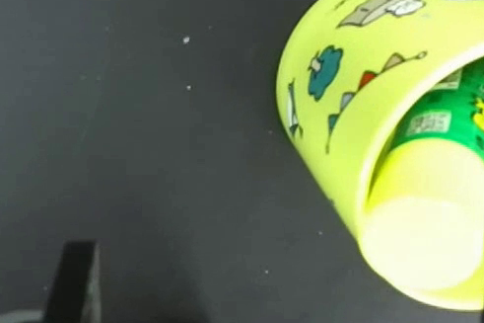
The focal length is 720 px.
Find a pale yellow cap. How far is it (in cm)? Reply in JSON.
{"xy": [427, 213], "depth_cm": 18.8}
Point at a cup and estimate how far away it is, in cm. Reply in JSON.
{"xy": [400, 26], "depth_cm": 21.2}
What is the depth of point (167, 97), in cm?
28.2
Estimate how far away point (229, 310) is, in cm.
33.2
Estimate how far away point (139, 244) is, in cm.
31.1
